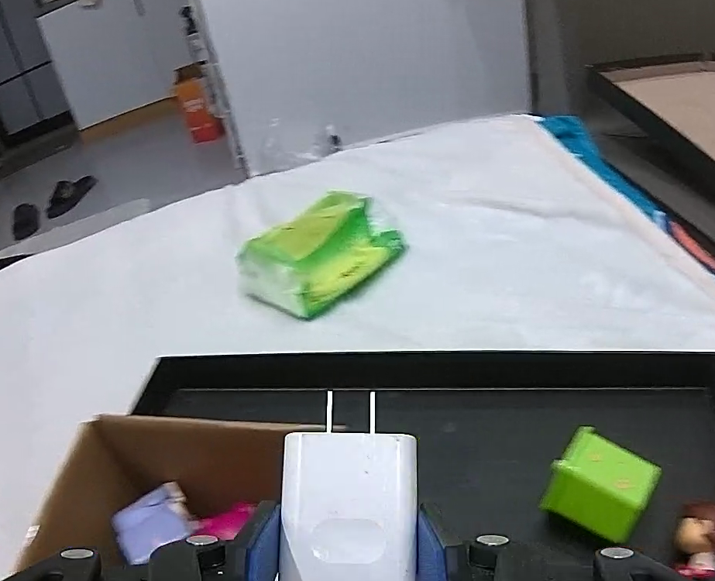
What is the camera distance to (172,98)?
2.555m

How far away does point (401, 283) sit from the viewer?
0.509m

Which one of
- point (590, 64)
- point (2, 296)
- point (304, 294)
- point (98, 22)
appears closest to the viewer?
point (304, 294)

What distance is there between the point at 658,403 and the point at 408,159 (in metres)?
0.441

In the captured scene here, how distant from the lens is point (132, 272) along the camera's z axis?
615 millimetres

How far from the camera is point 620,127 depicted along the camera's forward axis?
2.492ft

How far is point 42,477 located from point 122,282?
263 millimetres

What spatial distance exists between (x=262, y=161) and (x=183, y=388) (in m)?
1.265

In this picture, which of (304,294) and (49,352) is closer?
(304,294)

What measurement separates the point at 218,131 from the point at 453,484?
2031 mm

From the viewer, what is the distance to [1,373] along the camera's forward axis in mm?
519

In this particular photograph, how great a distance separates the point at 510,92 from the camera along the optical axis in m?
1.719

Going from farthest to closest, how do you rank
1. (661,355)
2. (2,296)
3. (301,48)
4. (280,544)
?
1. (301,48)
2. (2,296)
3. (661,355)
4. (280,544)

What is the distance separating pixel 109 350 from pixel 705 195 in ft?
2.183

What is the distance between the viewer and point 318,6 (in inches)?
56.52

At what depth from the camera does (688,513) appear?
0.261m

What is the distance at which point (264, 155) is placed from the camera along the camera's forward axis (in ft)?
5.176

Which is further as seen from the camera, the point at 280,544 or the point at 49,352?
the point at 49,352

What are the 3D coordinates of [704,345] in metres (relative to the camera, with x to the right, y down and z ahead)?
(0.263, 0.033, 0.380)

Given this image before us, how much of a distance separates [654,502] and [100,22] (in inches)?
108.05

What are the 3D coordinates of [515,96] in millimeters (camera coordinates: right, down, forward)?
(499, -631, 1731)

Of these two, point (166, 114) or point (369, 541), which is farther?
point (166, 114)

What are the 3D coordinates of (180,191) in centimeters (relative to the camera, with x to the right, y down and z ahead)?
(-58.1, -33.9, 184.3)
